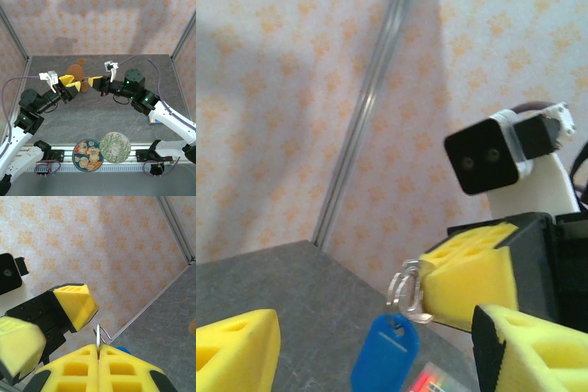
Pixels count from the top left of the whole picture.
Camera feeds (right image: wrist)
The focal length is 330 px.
shift to point the fingers at the blue tag at <384, 358> ... right 0.002 m, down 0.045 m
fingertip advance needed to reach the blue tag at <384, 358> ... 0.024 m
